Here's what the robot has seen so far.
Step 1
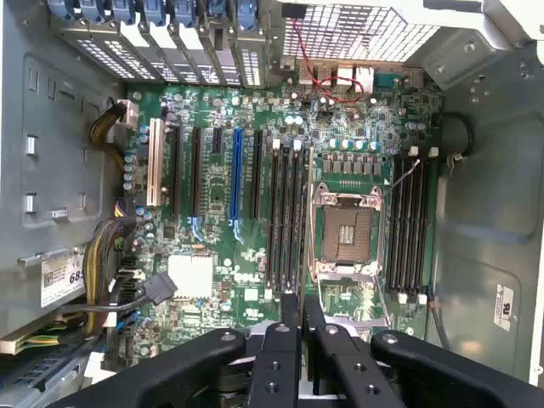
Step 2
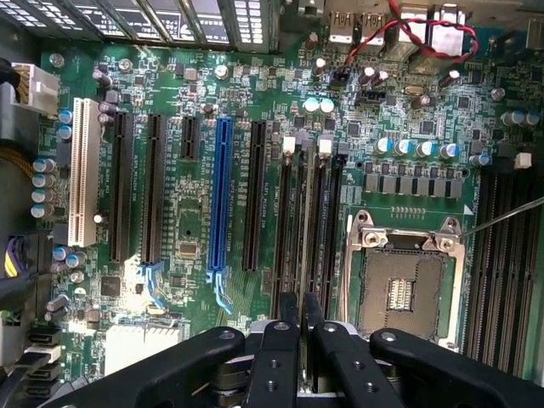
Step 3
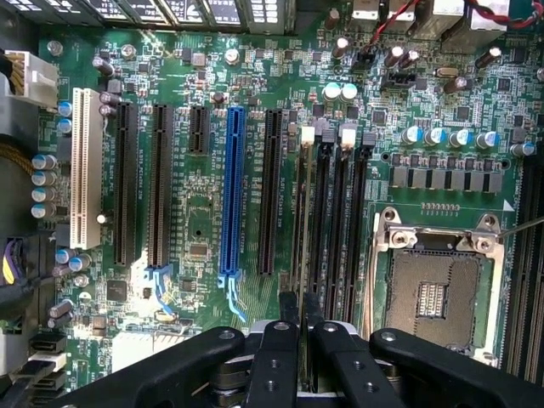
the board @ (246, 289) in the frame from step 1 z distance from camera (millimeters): 344
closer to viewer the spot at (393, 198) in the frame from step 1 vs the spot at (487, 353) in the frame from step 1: spot at (487, 353) in the frame from step 1
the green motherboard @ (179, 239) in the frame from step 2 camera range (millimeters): 207
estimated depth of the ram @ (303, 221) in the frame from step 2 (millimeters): 204
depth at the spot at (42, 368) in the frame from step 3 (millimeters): 184
